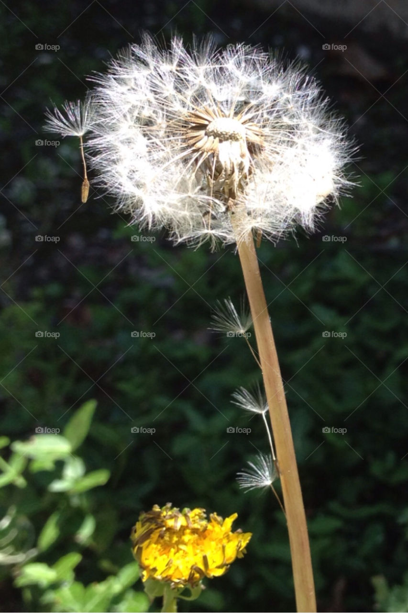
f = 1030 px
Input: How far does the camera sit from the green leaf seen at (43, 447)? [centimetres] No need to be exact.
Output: 23 centimetres or so.
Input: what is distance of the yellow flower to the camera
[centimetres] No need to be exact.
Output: It's roughly 17 centimetres from the lens.
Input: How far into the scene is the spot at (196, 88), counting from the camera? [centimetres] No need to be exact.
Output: Estimated at 18 centimetres.
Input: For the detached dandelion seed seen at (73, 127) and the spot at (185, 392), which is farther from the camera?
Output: The spot at (185, 392) is further.
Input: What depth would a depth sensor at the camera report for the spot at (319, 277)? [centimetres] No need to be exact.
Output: Estimated at 29 centimetres.
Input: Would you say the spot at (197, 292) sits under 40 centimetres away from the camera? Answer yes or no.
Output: Yes
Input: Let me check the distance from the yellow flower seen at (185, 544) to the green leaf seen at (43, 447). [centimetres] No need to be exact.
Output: ~6 centimetres
